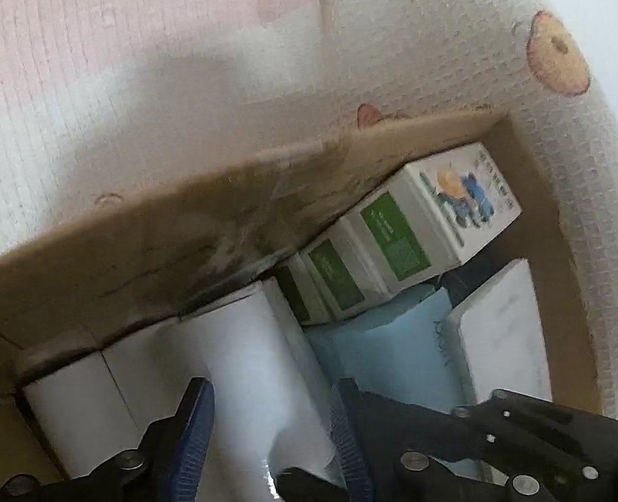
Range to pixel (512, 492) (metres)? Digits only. 0.061
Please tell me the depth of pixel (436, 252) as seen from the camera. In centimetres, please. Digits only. 15.9
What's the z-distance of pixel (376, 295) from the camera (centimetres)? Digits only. 18.7
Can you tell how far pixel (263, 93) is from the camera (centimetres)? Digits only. 30.0
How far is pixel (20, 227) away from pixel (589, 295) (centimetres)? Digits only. 36.9
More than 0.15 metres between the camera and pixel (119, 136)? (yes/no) yes
